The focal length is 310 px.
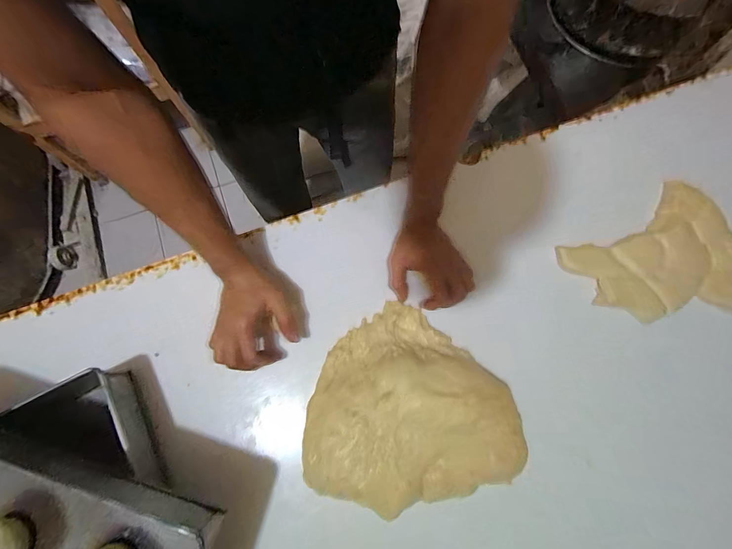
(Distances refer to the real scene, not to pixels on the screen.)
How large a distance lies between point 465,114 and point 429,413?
0.35 metres

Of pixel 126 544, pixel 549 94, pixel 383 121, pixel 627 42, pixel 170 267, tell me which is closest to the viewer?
pixel 126 544

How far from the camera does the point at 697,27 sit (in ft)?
1.79

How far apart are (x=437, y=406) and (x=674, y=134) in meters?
1.16

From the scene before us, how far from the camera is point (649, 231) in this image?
0.49 m

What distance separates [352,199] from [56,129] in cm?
34.3

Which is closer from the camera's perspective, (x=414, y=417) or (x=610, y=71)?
(x=414, y=417)

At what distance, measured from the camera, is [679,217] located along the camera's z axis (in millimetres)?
479

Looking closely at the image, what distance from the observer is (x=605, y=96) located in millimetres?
662

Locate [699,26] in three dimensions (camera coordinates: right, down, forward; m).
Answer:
(0.582, -0.433, 0.543)

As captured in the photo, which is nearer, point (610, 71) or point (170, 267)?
point (170, 267)

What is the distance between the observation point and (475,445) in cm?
38.3

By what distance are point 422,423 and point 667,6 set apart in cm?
84.4

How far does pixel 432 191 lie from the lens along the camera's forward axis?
403mm

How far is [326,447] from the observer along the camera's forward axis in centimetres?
38.6

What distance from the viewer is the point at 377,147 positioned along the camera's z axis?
548 millimetres

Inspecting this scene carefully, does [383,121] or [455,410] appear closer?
[455,410]

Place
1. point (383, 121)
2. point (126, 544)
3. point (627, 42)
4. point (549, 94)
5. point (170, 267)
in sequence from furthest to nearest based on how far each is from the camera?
point (549, 94), point (627, 42), point (383, 121), point (170, 267), point (126, 544)

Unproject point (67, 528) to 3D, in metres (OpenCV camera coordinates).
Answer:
(-0.325, 0.277, 0.339)

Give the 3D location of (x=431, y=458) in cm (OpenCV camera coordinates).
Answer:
(8.0, 22.6, 38.2)

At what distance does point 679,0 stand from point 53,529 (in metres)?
1.19

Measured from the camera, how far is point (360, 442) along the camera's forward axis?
0.38 metres

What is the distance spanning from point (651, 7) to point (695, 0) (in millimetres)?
63
